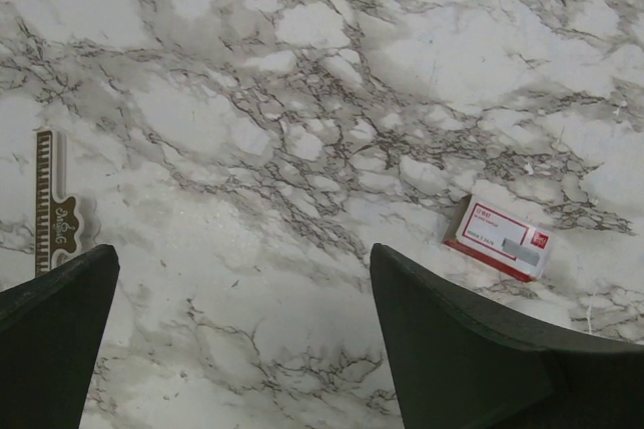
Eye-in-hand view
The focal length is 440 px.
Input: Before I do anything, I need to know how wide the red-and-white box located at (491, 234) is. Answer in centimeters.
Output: 4
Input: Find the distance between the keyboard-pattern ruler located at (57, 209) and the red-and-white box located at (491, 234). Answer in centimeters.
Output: 31
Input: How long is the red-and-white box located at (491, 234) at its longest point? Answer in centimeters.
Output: 7
